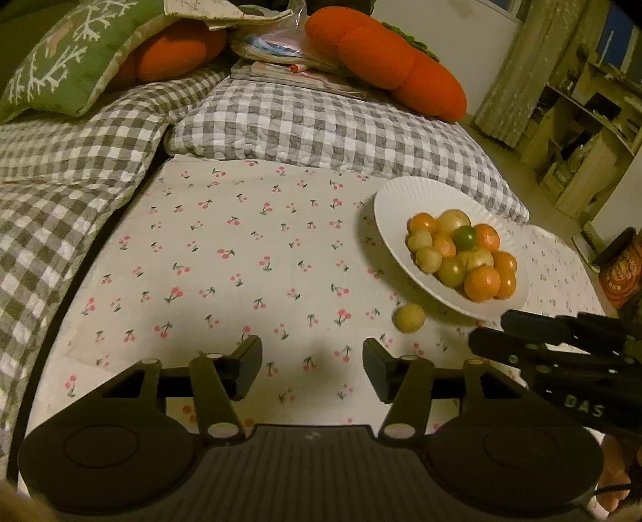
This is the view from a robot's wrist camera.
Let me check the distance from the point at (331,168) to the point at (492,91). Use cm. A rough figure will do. Roughly 224 centimeters.
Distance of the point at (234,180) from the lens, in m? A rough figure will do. Depth: 0.36 meters.
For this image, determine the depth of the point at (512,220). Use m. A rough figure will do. I'd say 0.46 meters.
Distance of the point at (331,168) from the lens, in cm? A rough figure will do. I'd say 40 centimeters.
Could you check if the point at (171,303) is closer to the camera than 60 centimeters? Yes
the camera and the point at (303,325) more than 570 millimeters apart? No
